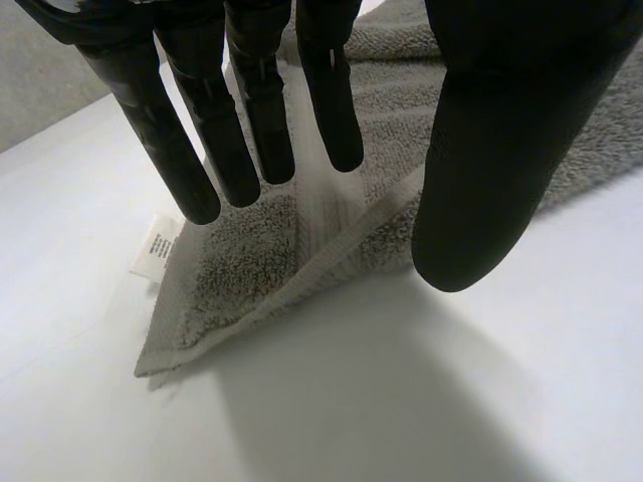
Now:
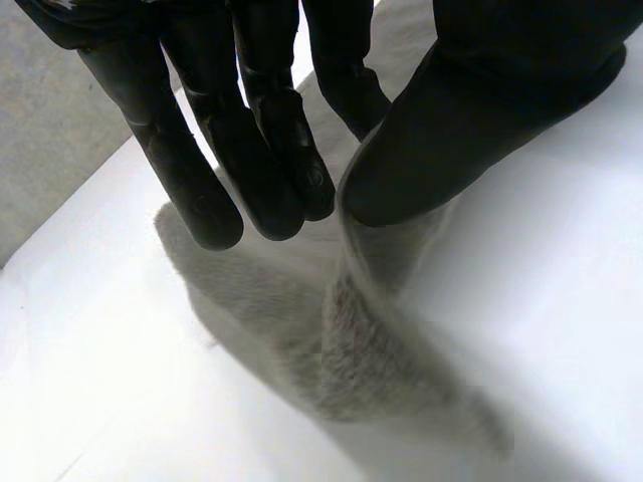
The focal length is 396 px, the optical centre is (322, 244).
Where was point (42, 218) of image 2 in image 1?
[26, 132]
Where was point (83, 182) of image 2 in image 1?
[86, 105]
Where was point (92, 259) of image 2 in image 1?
[59, 186]
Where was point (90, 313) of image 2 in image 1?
[26, 247]
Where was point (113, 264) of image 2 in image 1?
[78, 196]
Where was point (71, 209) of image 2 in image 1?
[61, 129]
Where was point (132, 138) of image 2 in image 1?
hidden
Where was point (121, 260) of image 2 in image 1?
[89, 193]
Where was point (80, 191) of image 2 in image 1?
[79, 113]
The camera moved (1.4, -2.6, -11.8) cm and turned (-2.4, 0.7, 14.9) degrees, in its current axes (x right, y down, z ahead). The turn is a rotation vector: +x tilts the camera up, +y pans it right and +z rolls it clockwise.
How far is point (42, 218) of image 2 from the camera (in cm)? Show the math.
In image 1: (26, 132)
Lens distortion: small
Corrected for the turn = (26, 132) rotated by (2.4, -0.7, -14.9) degrees = (-6, 195)
Parallax in x = -6 - 42 = -48 px
Pixels from centre = -6 - 322 = -328 px
Depth = (focal length · move right - pixels from centre · move ahead) / parallax = (396 · 1.4 - (-328) · (-11.8)) / (-48) = (554.4 - 3870.4) / (-48) = -3316 / (-48) = 69.1 cm
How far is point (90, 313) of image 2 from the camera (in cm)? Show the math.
In image 1: (26, 247)
Lens distortion: small
Corrected for the turn = (26, 247) rotated by (2.4, -0.7, -14.9) degrees = (28, 308)
Parallax in x = 28 - 90 = -62 px
Pixels from centre = 28 - 322 = -294 px
Depth = (focal length · move right - pixels from centre · move ahead) / parallax = (396 · 1.4 - (-294) · (-11.8)) / (-62) = (554.4 - 3469.2) / (-62) = -2914.8 / (-62) = 47.0 cm
